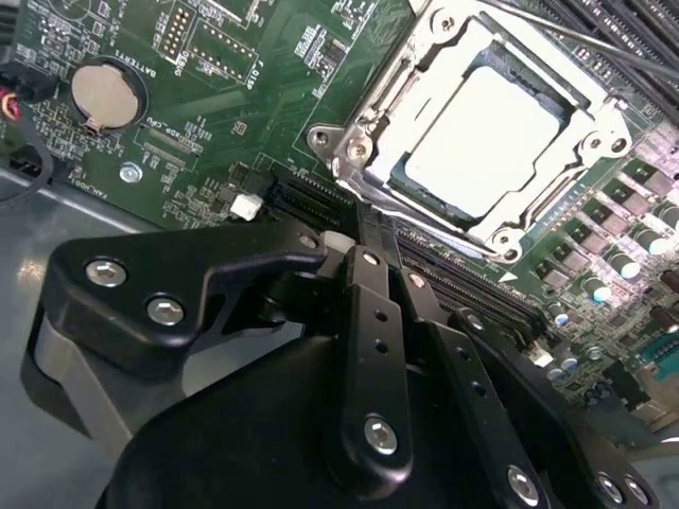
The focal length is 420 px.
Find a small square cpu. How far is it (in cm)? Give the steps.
Pixel: (484, 133)
Edges: (444, 201), (525, 92)
Size in the image = sqrt((525 - 444)**2 + (201 - 92)**2) = 136 px
True size ~ 4.4 cm
Distance from the camera = focal length * true size / size in the image = 420 * 4.4 / 136 = 13.6 cm
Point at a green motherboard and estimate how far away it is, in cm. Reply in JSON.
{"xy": [228, 100], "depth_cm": 13.9}
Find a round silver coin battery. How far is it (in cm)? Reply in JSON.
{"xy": [104, 93], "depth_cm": 13.1}
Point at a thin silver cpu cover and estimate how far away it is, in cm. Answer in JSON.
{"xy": [552, 186], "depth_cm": 15.6}
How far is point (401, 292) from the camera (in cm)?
11.8
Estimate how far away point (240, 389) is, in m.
0.067
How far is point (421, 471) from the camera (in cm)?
6.7
